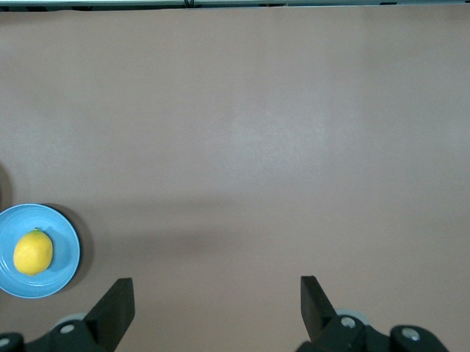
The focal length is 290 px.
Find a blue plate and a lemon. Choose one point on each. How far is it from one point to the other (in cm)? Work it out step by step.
Blue plate: pixel (65, 273), depth ≈ 59.3 cm
Lemon: pixel (33, 252), depth ≈ 54.6 cm
Gap across the image ≈ 6.6 cm
Depth gap = 59.3 − 54.6 = 4.7 cm
Distance = √(gap across the image² + depth gap²) = √(6.6² + 4.7²) = 8.1 cm
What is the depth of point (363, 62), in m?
0.600
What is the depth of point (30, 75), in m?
0.595
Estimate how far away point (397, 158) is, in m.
0.608
